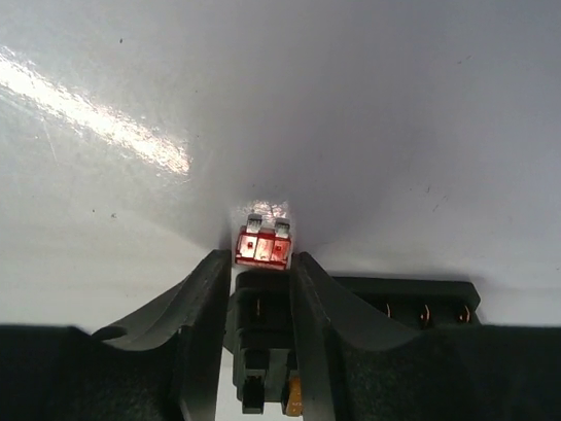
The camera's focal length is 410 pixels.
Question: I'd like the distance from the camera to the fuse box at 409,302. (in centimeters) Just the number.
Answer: 15.3

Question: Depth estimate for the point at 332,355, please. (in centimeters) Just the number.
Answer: 6.2

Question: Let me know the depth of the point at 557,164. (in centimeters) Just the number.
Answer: 13.5

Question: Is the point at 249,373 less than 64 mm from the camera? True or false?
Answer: false

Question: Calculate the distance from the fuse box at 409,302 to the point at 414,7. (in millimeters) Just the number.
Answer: 100

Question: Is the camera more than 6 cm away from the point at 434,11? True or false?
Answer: true

